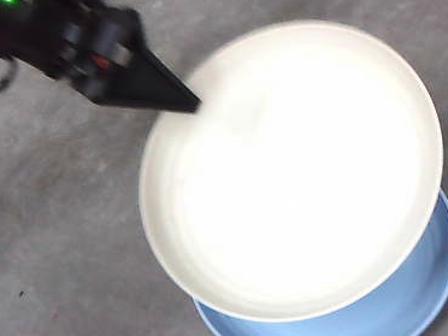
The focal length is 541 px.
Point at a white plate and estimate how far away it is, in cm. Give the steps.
Position in the image: (292, 166)
Edges: (200, 300), (385, 45)
Size in the image = √((385 − 200)² + (300 − 45)²) = 315 px
Real size ≈ 19.7 cm
Distance = focal length × real size ÷ size in the image = 541 × 19.7 ÷ 315 = 33.8 cm
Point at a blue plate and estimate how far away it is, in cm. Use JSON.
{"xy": [358, 335], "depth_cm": 37.5}
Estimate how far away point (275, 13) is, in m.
0.577
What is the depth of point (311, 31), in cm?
35.7
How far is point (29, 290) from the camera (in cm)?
46.0
